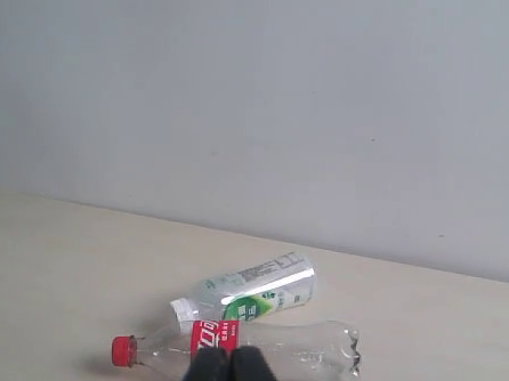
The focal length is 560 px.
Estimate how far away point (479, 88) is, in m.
0.636
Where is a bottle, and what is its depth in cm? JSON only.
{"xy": [281, 283], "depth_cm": 64.1}
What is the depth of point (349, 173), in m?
0.754
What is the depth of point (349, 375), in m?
0.568
